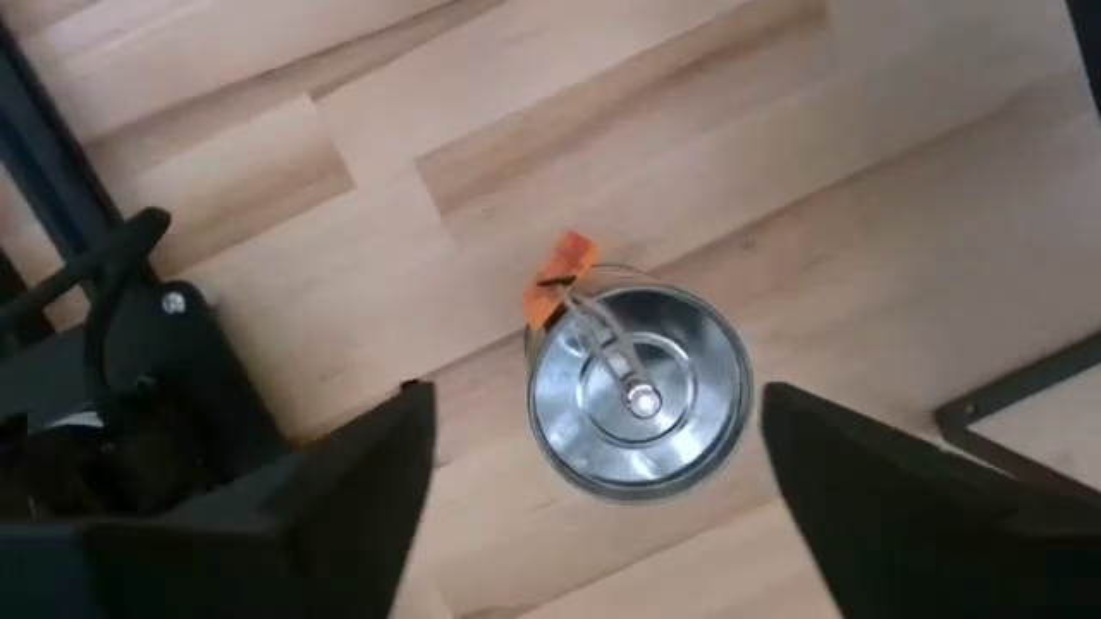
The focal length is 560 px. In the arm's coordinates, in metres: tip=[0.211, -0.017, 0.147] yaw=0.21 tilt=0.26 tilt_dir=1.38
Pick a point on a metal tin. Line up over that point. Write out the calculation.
Metal tin: pixel (637, 435)
Going straight down, the gripper lands at: (564, 349)
Gap right in the image ≈ 0.024 m
Gap up in the image ≈ -0.030 m
Image right, in the arm's axes = (cos(yaw), sin(yaw)) = (cos(0.21), sin(0.21)) = (0.978, 0.208)
Image up, in the arm's axes = (-sin(yaw), cos(yaw)) = (-0.208, 0.978)
Move = gap right × image right + gap up × image up = 0.024 × (0.978, 0.208) + (-0.030) × (-0.208, 0.978) = (0.030, -0.024) m
New position = tip + move = (0.211, -0.017) + (0.030, -0.024) = (0.241, -0.041) m
Length of the move = √(0.030² + (-0.024)²) = 0.038 m
Lined up to begin with (within 0.02 m)? 0.038 ≥ 0.02, so no
